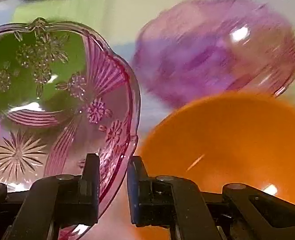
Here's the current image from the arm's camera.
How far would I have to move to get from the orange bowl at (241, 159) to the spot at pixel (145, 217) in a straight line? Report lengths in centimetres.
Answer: I get 18.9 centimeters.
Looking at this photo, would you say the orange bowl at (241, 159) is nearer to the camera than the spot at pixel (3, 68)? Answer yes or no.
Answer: no
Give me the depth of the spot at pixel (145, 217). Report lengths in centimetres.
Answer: Roughly 9.5 centimeters.
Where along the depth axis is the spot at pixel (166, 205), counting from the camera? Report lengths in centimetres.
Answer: Somewhere near 9.3 centimeters.
